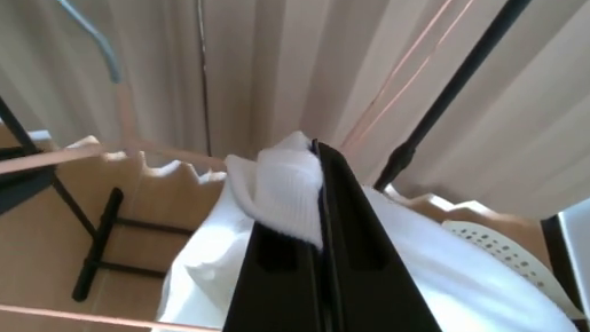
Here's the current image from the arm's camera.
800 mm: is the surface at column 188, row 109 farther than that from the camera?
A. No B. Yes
B.
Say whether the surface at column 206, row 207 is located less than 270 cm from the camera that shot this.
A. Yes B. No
A.
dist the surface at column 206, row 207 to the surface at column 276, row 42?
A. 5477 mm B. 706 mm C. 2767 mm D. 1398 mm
B.
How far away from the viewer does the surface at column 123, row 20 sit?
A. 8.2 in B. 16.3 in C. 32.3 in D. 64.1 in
C.
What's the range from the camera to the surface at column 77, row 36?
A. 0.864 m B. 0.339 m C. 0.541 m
A.
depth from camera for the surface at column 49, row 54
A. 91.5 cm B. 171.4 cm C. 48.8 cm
A.
